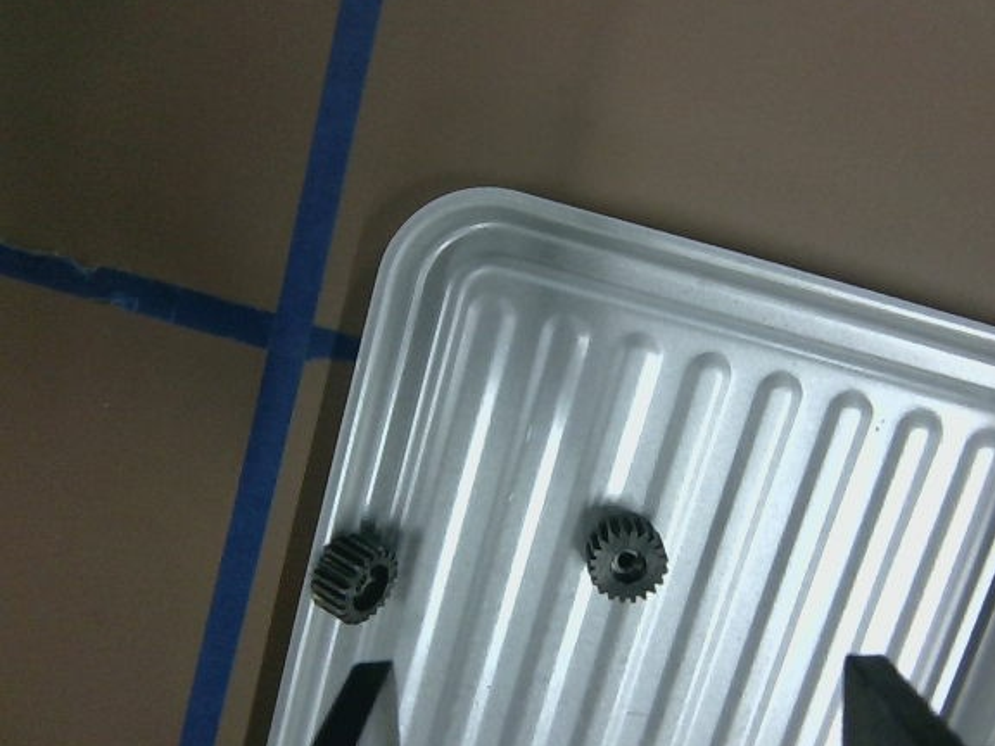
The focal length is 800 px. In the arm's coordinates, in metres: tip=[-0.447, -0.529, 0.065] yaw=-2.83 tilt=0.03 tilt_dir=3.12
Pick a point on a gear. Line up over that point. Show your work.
Gear: at (627, 558)
Where the gripper would land: (594, 585)
Gap right in the picture ≈ 0.010 m
Gap up in the picture ≈ 0.005 m
Picture right, in the arm's axes = (cos(yaw), sin(yaw)) = (cos(-2.83), sin(-2.83)) = (-0.952, -0.307)
Picture up, in the arm's axes = (-sin(yaw), cos(yaw)) = (0.307, -0.952)
Move = gap right × picture right + gap up × picture up = 0.010 × (-0.952, -0.307) + 0.005 × (0.307, -0.952) = (-0.008, -0.008) m
Target = tip + move = (-0.447, -0.529) + (-0.008, -0.008) = (-0.455, -0.537) m
Length of the move = √((-0.008)² + (-0.008)²) = 0.011 m
Lined up already (within 0.02 m)? 0.011 < 0.02, so yes
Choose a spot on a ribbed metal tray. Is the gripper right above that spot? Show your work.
Ribbed metal tray: at (866, 472)
Where the gripper would land: (594, 585)
Gap right in the picture ≈ 0.077 m
Gap up in the picture ≈ 0.026 m
Picture right, in the arm's axes = (cos(yaw), sin(yaw)) = (cos(-2.83), sin(-2.83)) = (-0.952, -0.307)
Picture up, in the arm's axes = (-sin(yaw), cos(yaw)) = (0.307, -0.952)
Move = gap right × picture right + gap up × picture up = 0.077 × (-0.952, -0.307) + 0.026 × (0.307, -0.952) = (-0.065, -0.048) m
Target = tip + move = (-0.447, -0.529) + (-0.065, -0.048) = (-0.512, -0.577) m
Length of the move = √((-0.065)² + (-0.048)²) = 0.081 m
Lined up (within 0.02 m)? 0.081 ≥ 0.02, so no
